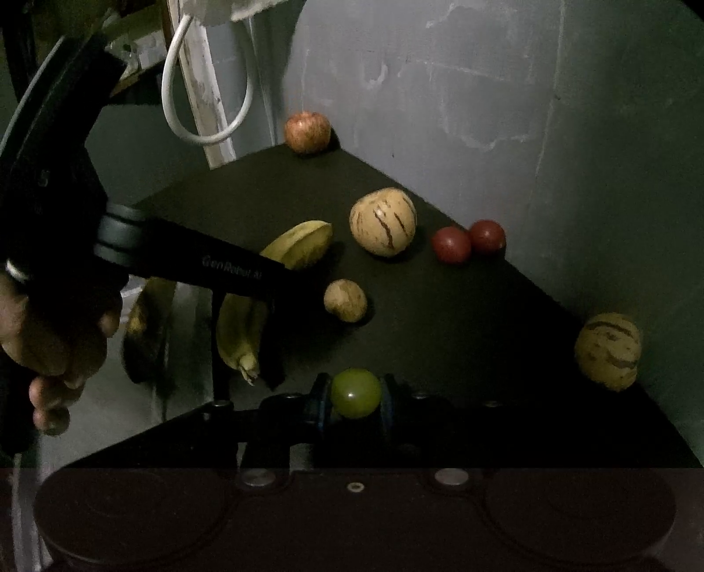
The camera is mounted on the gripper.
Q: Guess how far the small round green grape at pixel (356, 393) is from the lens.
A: 5.3 inches
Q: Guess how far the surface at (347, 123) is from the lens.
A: 15.0 inches
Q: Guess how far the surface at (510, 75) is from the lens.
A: 6.6 inches
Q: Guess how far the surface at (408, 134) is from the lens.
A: 11.7 inches
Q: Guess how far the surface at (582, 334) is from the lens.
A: 6.9 inches
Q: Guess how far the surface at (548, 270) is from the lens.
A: 8.9 inches
